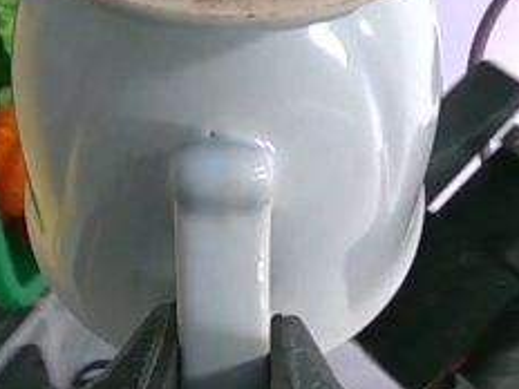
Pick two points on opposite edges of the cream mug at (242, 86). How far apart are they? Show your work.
Real span ≈ 7.2 cm
Endpoints: (14, 86), (439, 86)
Span in pixels = 439 - 14 = 425 px
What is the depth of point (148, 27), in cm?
12.1
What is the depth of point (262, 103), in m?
0.126
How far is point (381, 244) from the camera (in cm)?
15.5
